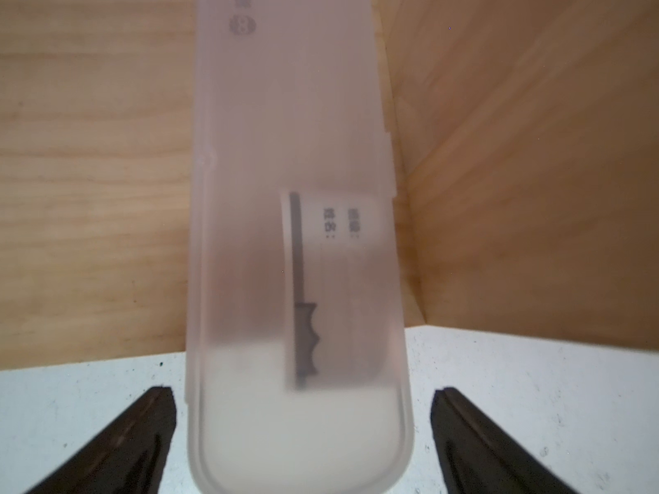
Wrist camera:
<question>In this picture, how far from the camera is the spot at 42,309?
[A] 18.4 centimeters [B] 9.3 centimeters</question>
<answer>[B] 9.3 centimeters</answer>
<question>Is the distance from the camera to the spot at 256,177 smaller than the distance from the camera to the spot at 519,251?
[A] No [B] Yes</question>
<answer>[A] No</answer>
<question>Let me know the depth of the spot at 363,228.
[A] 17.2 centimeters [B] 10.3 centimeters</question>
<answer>[B] 10.3 centimeters</answer>
